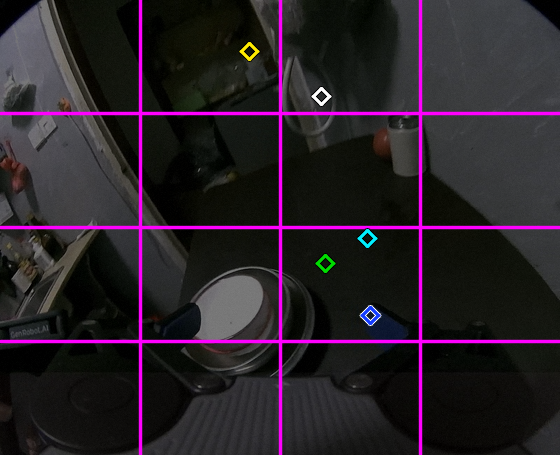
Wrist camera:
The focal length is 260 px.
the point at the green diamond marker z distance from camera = 344 millimeters
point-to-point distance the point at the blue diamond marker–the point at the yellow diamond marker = 2154 millimeters
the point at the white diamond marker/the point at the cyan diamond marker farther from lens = the point at the white diamond marker
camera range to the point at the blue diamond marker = 126 millimeters
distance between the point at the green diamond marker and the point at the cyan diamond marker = 72 millimeters
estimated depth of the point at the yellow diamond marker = 1621 millimeters
